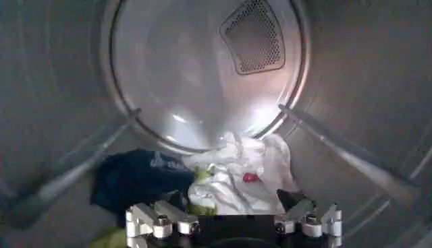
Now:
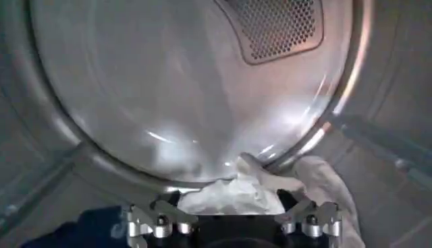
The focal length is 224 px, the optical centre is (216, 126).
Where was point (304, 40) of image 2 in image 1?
[273, 63]
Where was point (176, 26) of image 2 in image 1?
[197, 48]
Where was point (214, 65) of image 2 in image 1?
[217, 73]
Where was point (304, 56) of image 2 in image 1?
[273, 72]
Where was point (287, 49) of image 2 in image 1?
[263, 67]
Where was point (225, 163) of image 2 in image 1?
[219, 137]
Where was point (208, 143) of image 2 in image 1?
[209, 123]
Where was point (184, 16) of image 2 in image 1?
[202, 42]
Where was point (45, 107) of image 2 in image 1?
[110, 89]
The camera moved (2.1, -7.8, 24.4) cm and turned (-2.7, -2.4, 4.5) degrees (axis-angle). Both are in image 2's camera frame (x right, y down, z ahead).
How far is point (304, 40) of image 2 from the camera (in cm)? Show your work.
Match in image 1: (273, 63)
Lens distortion: small
Without the rotation = (273, 63) rotated by (2.7, 2.4, -4.5) degrees = (278, 46)
Shift in x = 278 - 304 = -26 px
Pixels from centre = 278 - 216 = 62 px
Depth = (focal length * move right - pixels from centre * move ahead) / shift = (224 * 2.1 - 62 * 24.4) / (-26) = (470.4 - 1512.8) / (-26) = -1042.4 / (-26) = 40.1 cm
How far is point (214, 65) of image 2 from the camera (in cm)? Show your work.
Match in image 1: (217, 73)
Lens distortion: small
Without the rotation = (217, 73) rotated by (2.7, 2.4, -4.5) degrees = (222, 61)
Shift in x = 222 - 214 = 8 px, too small to triangulate
Depth by eye ≈ 40.8 cm
